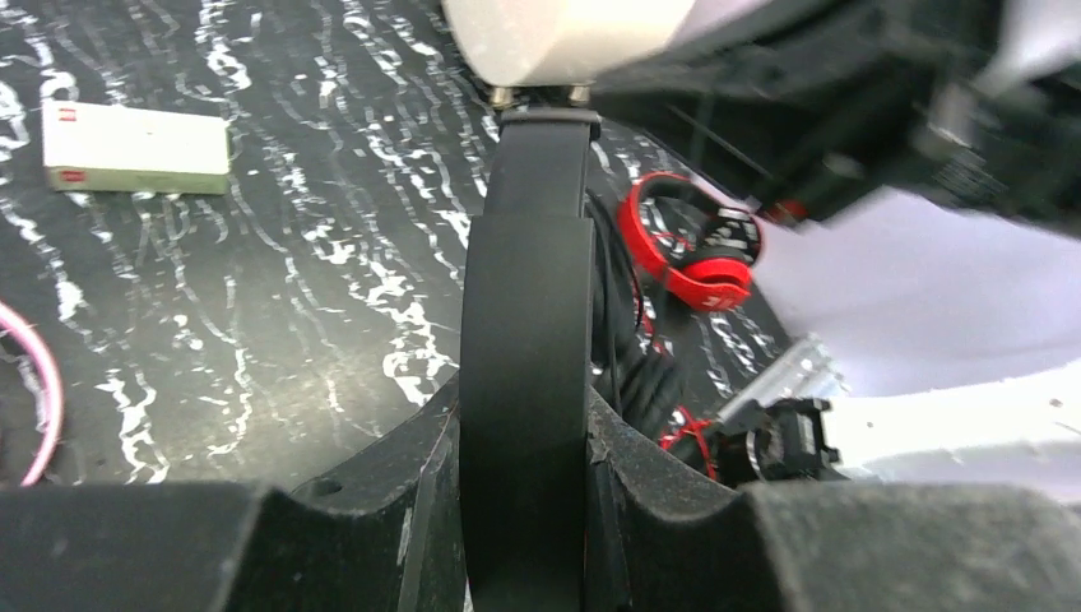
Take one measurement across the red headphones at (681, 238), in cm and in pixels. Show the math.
Real span ~ 17.0 cm
Edge pixels: (620, 205), (749, 275)
Span in the image = sqrt((749 - 620)**2 + (275 - 205)**2) = 147 px
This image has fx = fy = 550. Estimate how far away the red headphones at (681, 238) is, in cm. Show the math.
Distance from the camera = focal length * real span / span in the image = 550 * 17.0 / 147 = 63.6 cm
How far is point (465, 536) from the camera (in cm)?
10.4
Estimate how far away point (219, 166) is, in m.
0.433
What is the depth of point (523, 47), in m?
0.560
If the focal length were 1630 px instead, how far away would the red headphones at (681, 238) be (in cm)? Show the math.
Distance from the camera = focal length * real span / span in the image = 1630 * 17.0 / 147 = 188.5 cm
